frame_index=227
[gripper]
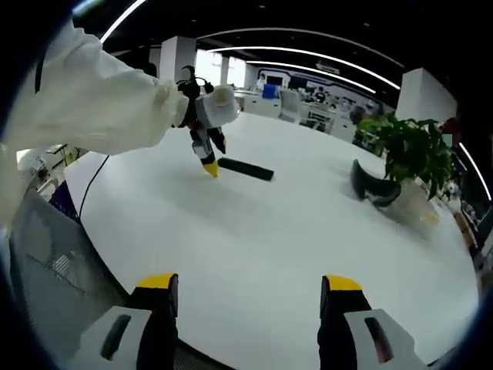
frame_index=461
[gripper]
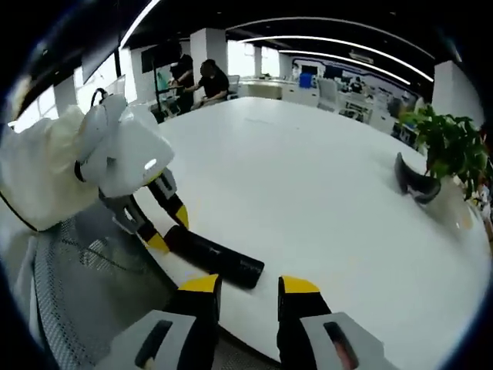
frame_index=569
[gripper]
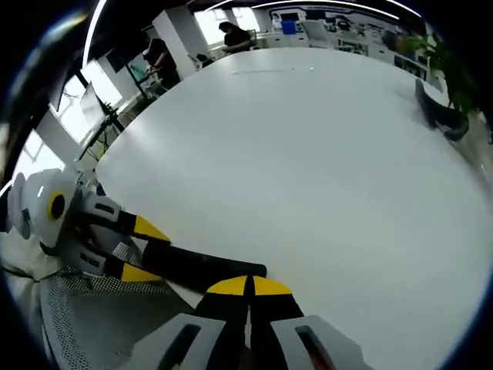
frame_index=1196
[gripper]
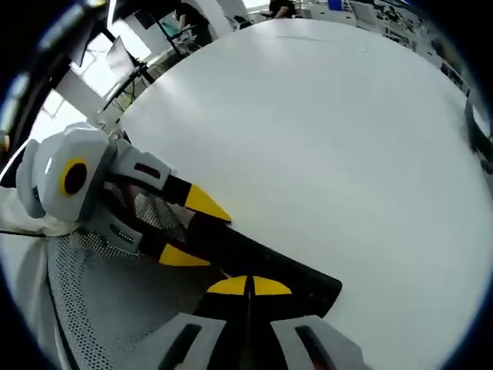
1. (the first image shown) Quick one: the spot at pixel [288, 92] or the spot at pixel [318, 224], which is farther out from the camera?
The spot at pixel [288, 92]
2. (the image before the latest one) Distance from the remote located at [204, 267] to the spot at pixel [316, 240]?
10.9 cm
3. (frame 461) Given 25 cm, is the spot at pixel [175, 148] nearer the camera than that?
No
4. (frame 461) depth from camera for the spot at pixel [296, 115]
72.1 cm
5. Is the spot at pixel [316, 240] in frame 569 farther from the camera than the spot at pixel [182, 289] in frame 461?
Yes
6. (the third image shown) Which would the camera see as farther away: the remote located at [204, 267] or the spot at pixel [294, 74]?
The spot at pixel [294, 74]
